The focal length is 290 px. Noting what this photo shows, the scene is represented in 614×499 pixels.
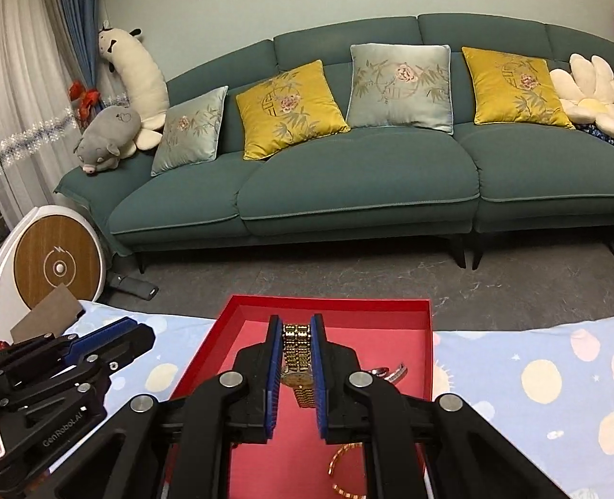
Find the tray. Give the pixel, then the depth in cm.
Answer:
[199,357], 29.1 cm

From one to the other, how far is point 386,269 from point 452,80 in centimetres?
79.9

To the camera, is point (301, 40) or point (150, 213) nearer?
point (150, 213)

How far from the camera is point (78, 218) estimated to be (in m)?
0.987

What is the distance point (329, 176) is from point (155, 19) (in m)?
1.638

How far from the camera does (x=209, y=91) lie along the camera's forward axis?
133.1 centimetres

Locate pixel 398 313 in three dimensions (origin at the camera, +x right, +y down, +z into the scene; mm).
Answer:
(99, 69, 303)

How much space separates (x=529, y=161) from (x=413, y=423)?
0.846 m

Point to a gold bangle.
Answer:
[345, 473]

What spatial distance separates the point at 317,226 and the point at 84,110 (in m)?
1.555

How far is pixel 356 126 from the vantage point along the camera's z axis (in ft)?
3.471

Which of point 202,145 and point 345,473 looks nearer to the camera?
point 345,473

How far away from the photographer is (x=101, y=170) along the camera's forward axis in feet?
3.530

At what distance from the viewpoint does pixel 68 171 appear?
1.167 meters

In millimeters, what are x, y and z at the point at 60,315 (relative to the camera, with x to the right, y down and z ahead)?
(-529, 145, 457)

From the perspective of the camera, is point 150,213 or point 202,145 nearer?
point 150,213

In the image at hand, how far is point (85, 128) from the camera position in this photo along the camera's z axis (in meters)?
1.249

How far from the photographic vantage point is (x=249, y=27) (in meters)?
1.204

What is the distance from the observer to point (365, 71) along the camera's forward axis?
0.985 metres

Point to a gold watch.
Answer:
(299, 360)
